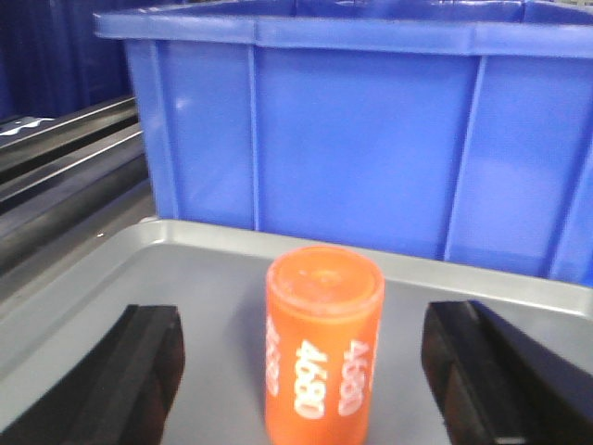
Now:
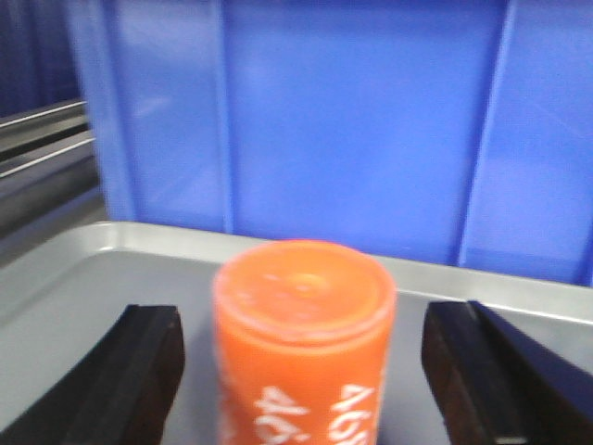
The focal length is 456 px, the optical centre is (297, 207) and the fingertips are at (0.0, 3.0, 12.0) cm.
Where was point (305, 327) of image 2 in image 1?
[326, 305]
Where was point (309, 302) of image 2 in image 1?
[328, 289]
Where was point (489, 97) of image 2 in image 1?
[467, 123]
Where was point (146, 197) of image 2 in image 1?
[189, 198]
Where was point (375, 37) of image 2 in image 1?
[375, 79]
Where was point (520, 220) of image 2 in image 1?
[494, 221]
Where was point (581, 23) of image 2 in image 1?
[539, 72]
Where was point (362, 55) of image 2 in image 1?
[364, 91]
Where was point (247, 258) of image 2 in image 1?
[286, 259]
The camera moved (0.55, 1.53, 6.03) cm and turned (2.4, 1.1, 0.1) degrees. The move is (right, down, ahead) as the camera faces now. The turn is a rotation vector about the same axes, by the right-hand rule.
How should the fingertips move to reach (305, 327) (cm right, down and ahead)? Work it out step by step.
Match in image 1: (326, 305)
Lens distortion: small
Corrected for the turn = (326, 305) rotated by (-2.4, -1.1, -0.1) degrees = (318, 325)
Shift in x = 318 − 305 = 13 px
Pixels from centre = 318 − 297 = 21 px
Depth = (focal length × move right − pixels from centre × move ahead) ÷ shift = (456 × 0.55 − 21 × 6.03) ÷ 13 = (250.8 − 126.63) ÷ 13 = 124.17 ÷ 13 = 9.6 cm
Right of the camera = (x − centre x) × depth ÷ focal length = (305 − 297) × 9.6 ÷ 456 = 0.2 cm
Down from the camera = (y − centre y) × depth ÷ focal length = (327 − 207) × 9.6 ÷ 456 = 2.5 cm
Offset = (right, down, depth) − fingertips = (0.2, 2.5, 9.6) − (0.0, 3.0, 12.0) = (0.2, -0.5, -2.4) cm
Between the fingers? maybe
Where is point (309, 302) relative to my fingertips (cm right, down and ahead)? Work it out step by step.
Match in image 1: (328, 289)
Lens distortion: small
Corrected for the turn = (328, 289) rotated by (-2.4, -1.1, -0.1) degrees = (320, 309)
Shift in x = 320 − 309 = 11 px
Pixels from centre = 320 − 297 = 23 px
Depth = (focal length × move right − pixels from centre × move ahead) ÷ shift = (456 × 0.55 − 23 × 6.03) ÷ 11 = (250.8 − 138.69) ÷ 11 = 112.11 ÷ 11 = 10.2 cm
Right of the camera = (x − centre x) × depth ÷ focal length = (309 − 297) × 10.2 ÷ 456 = 0.3 cm
Down from the camera = (y − centre y) × depth ÷ focal length = (302 − 207) × 10.2 ÷ 456 = 2.1 cm
Offset = (right, down, depth) − fingertips = (0.3, 2.1, 10.2) − (0.0, 3.0, 12.0) = (0.3, -0.9, -1.8) cm
Between the fingers? maybe
